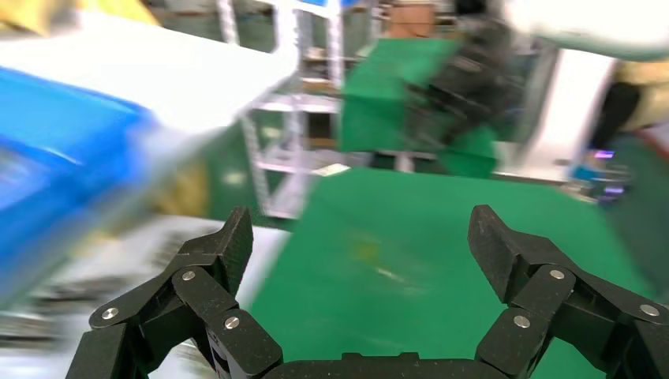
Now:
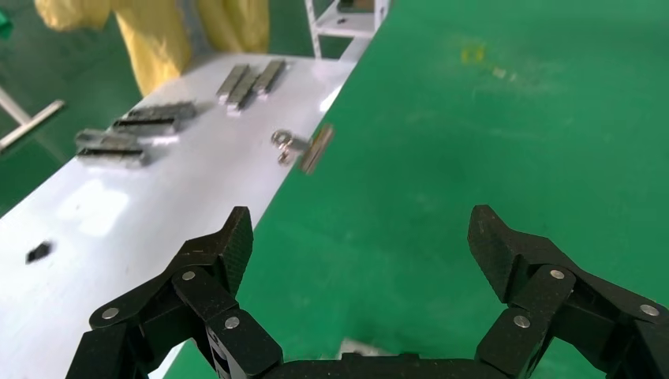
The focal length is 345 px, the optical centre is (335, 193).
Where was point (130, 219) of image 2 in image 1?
out of view
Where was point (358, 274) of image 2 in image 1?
out of view
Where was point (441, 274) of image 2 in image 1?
out of view
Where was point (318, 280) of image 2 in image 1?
out of view
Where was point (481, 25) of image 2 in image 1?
[377, 220]
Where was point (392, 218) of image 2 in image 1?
out of view
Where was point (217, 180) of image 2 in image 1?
hidden
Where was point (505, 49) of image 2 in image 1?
[392, 247]
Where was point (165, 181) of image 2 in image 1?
hidden
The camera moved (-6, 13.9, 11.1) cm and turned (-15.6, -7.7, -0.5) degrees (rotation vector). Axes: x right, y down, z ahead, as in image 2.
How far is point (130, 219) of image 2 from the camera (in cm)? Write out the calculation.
Match in image 1: out of view, so can't triangulate
Estimated depth ≈ 52.0 cm
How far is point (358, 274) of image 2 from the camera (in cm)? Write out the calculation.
Match in image 1: out of view, so can't triangulate
Estimated depth ≈ 29.7 cm
